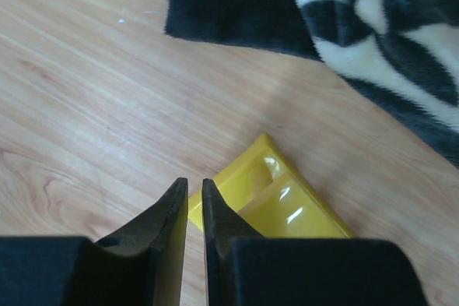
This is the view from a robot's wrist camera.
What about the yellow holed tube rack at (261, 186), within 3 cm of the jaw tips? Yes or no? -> No
